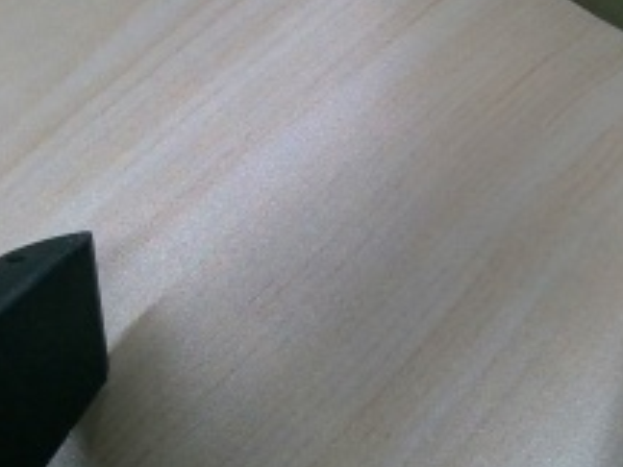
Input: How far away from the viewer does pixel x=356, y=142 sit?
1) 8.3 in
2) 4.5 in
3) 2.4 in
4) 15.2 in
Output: 2
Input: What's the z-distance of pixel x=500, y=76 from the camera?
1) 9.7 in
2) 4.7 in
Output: 2
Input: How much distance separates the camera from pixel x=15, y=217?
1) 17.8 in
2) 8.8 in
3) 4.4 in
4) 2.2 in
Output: 3
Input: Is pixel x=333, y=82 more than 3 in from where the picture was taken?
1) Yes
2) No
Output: 1
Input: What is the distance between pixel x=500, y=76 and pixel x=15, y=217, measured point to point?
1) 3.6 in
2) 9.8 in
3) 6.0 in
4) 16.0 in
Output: 1
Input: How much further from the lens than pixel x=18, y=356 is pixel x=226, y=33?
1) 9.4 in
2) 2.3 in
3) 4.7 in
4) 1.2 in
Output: 2
